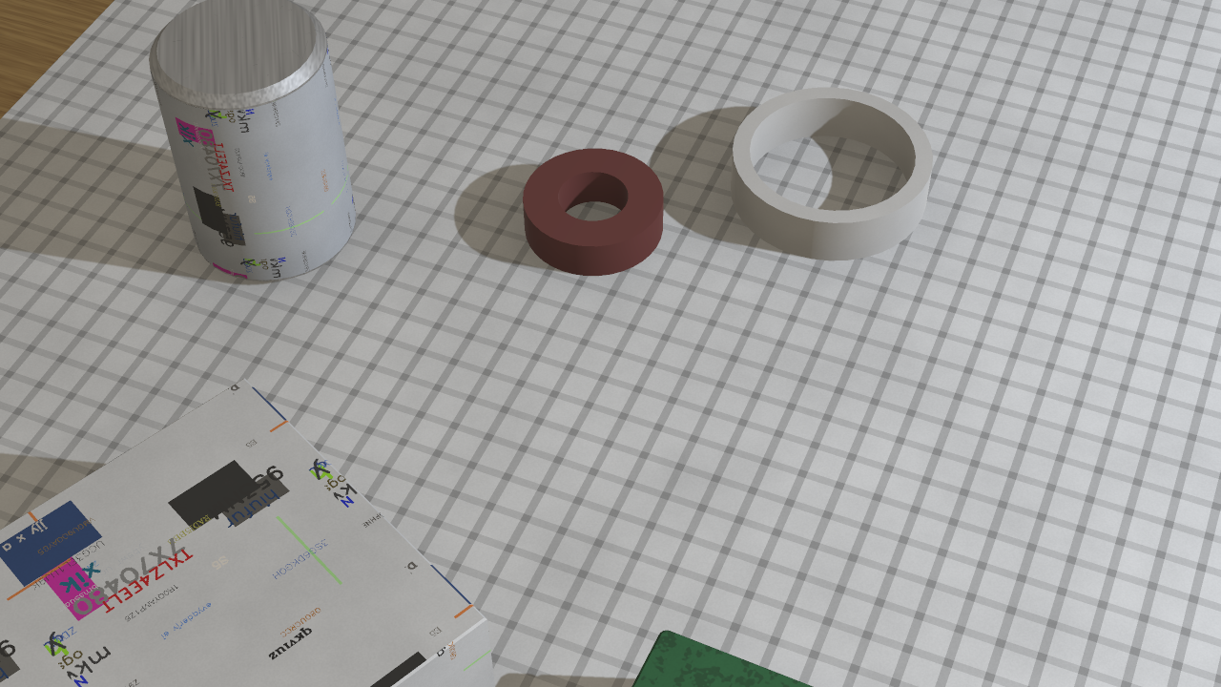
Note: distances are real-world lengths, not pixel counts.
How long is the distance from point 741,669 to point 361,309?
0.857 ft

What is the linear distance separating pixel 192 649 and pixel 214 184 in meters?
0.23

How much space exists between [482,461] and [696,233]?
6.32 inches

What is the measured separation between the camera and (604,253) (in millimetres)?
797

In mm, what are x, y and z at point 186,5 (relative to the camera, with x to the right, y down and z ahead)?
(-222, -177, 940)

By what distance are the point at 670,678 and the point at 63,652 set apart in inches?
8.17

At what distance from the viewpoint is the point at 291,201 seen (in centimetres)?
77.1

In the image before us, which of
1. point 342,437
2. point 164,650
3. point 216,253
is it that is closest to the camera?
point 164,650

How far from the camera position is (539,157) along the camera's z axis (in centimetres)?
85.9

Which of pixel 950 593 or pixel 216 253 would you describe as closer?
pixel 950 593

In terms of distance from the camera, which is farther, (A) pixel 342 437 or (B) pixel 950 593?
(A) pixel 342 437

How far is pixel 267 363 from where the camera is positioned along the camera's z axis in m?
0.78

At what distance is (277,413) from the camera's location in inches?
26.47

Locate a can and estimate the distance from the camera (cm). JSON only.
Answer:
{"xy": [256, 135], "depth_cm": 73.8}

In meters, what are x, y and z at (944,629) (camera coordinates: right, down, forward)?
(0.127, 0.109, 0.683)

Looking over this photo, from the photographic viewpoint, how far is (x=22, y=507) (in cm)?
72.6

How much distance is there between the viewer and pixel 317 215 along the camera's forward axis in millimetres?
786

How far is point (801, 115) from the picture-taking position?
85.5cm
